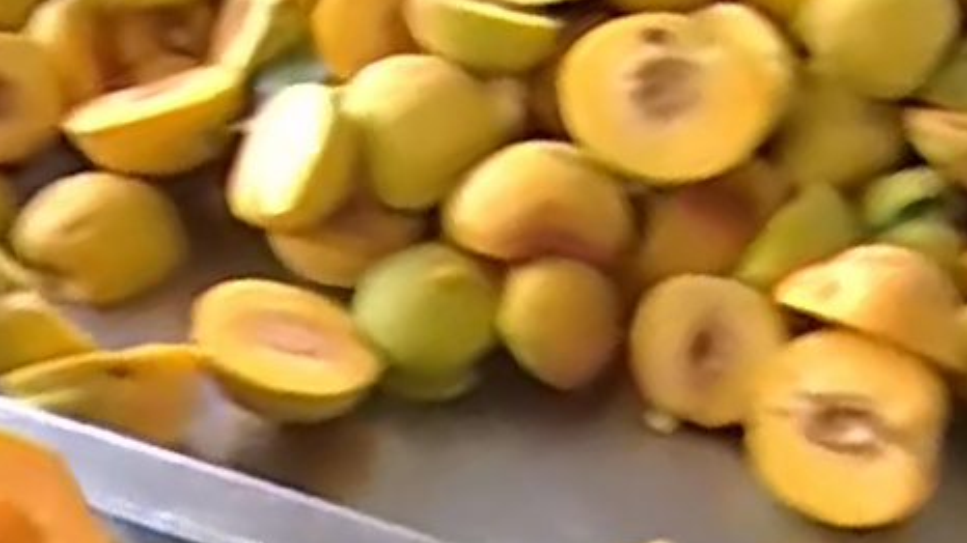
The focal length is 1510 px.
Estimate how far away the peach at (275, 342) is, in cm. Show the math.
Edge pixels: (200, 356), (380, 356)
True size ≈ 6.5 cm
Size in pixels = 380 - 200 = 180 px
Depth = focal length * true size / size in pixels = 1510 * 6.5 / 180 = 54.5 cm
